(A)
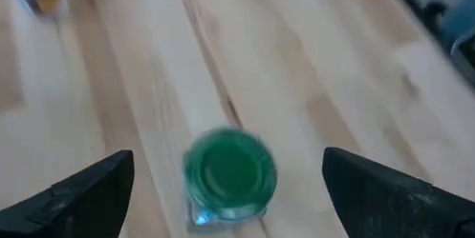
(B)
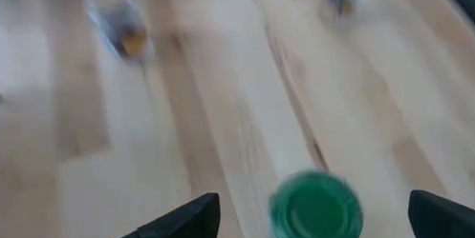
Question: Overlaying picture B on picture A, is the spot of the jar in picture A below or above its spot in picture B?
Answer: above

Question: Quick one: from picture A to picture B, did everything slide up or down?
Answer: down

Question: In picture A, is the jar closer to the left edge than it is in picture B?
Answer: yes

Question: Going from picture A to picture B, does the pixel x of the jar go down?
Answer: no

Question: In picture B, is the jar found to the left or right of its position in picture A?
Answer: right

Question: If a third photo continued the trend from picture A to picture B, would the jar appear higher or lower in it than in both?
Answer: lower

